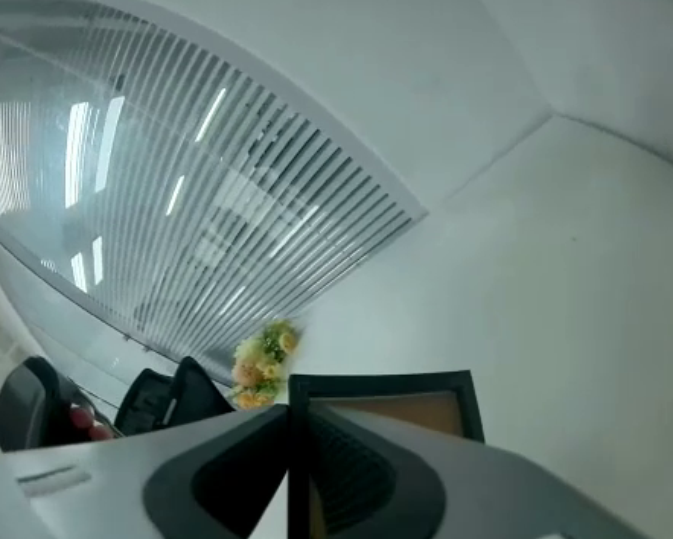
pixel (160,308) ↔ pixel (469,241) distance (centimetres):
87.8
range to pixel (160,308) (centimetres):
64.6
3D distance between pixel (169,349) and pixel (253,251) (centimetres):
73.8
